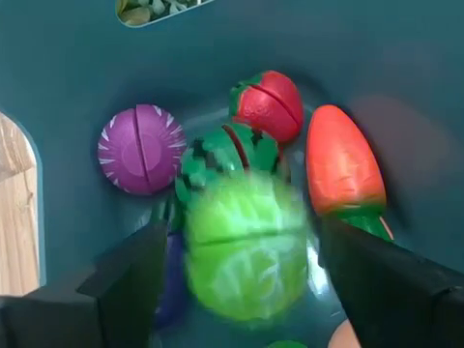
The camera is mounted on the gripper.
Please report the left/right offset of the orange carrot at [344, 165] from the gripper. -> Roughly 5.6 cm to the right.
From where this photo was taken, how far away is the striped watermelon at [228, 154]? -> It's roughly 15.0 cm from the lens.
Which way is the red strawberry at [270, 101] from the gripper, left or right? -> Right.
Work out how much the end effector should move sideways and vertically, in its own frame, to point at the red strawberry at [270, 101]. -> In the gripper's frame, pointing the fingers straight at the red strawberry at [270, 101] calls for a shift of 2.1 cm to the right and 3.2 cm up.
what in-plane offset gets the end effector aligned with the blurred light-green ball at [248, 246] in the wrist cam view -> It needs 0.1 cm to the right and 0.3 cm down.
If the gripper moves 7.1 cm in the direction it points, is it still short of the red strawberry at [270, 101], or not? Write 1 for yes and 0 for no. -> 1
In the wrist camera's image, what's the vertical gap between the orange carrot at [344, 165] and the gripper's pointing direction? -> Offset is 0.4 cm up.
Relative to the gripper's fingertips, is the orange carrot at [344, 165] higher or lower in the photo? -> In the photo, the orange carrot at [344, 165] appears higher than the gripper's fingertips.
